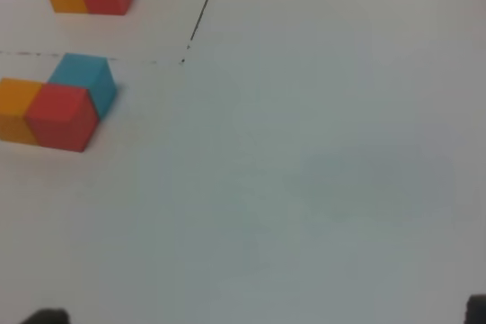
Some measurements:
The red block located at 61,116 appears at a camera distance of 0.447 meters.
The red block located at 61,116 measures 0.058 meters across.
